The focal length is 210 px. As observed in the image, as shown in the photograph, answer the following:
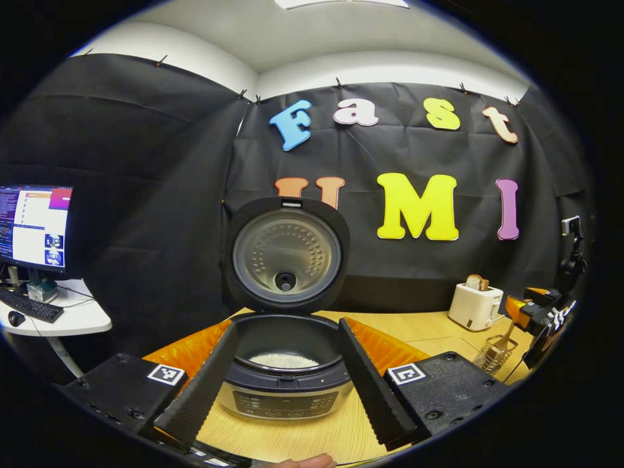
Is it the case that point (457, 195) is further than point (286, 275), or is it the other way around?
point (457, 195)

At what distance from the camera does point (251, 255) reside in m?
0.383

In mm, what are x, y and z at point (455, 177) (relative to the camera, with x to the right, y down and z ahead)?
(617, -269, 696)

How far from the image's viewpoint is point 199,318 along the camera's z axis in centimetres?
88.3

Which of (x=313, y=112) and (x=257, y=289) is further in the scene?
(x=313, y=112)

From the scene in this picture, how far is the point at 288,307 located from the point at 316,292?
65 mm

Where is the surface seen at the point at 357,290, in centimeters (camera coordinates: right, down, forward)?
(19.1, 26.4, 81.5)

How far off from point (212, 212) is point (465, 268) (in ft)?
3.995

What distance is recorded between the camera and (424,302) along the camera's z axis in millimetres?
734

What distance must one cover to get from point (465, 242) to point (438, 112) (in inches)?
27.83

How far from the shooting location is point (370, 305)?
798 millimetres

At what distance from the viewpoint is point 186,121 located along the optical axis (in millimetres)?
761

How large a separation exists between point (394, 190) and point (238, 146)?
34.95 inches

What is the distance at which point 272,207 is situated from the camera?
339mm

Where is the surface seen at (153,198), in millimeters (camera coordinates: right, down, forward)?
(-681, -181, 694)

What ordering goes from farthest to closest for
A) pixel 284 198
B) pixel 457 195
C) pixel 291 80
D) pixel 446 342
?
pixel 291 80
pixel 457 195
pixel 446 342
pixel 284 198

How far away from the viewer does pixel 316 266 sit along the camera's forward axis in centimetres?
38.8

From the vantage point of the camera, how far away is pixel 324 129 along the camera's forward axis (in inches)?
35.82

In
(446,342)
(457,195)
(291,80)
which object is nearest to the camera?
(446,342)

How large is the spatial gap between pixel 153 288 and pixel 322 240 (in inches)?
32.84

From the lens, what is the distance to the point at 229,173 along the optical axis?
1.038m

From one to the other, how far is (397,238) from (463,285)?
1.183ft

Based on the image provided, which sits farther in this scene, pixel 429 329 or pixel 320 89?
pixel 320 89
